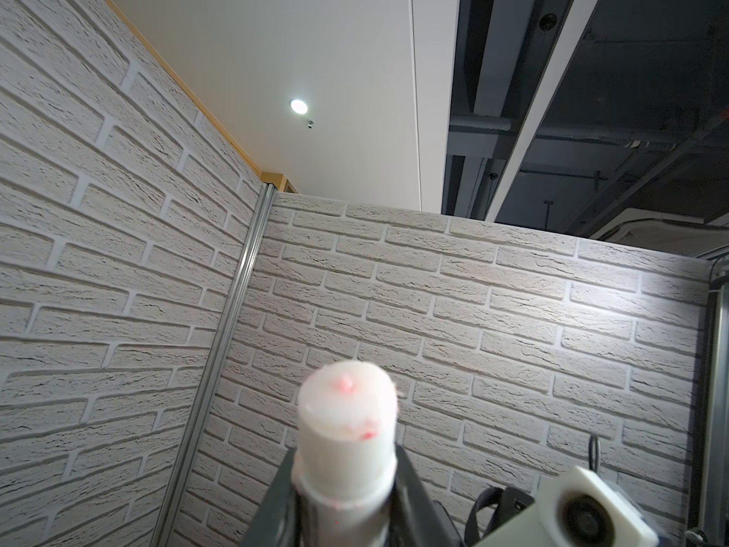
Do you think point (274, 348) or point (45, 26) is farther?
point (274, 348)

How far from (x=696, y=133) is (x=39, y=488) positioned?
2.65 metres

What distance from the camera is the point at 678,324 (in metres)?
0.60

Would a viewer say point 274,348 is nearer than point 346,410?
No

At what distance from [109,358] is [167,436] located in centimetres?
25.7

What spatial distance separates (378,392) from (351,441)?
0.040ft

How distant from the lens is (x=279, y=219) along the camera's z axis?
2.716 ft

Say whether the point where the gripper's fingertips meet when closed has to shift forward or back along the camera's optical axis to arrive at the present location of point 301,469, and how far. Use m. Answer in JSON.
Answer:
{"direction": "back", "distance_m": 0.023}

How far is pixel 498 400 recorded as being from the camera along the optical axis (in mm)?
621

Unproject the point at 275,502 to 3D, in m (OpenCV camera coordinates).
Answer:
(-0.020, 0.049, 0.067)

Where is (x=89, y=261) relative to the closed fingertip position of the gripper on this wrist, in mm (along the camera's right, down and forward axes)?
(-425, -70, 361)

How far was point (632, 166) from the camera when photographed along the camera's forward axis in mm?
2126

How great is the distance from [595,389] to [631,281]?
0.21 m

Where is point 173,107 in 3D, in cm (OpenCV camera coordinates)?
(-34.6, -28.0, 54.1)

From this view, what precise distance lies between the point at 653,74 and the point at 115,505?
2962 mm

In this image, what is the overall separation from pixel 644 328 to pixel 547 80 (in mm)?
1304

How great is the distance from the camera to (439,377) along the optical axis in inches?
25.56

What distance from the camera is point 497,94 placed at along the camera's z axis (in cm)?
204.9

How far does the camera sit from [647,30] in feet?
5.88

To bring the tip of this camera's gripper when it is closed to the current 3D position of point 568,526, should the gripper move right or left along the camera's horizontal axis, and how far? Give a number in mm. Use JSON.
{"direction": "right", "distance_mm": 98}

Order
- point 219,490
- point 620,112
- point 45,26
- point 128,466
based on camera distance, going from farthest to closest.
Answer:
point 620,112 → point 219,490 → point 128,466 → point 45,26

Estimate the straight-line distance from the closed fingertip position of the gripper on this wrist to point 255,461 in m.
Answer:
0.73

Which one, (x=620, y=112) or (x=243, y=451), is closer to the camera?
(x=243, y=451)

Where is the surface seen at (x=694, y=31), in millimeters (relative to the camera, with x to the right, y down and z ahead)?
(1710, -1182, 1748)

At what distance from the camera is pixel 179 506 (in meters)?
0.69

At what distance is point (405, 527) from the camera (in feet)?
0.21

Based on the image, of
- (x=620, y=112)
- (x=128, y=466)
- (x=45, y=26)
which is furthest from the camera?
(x=620, y=112)
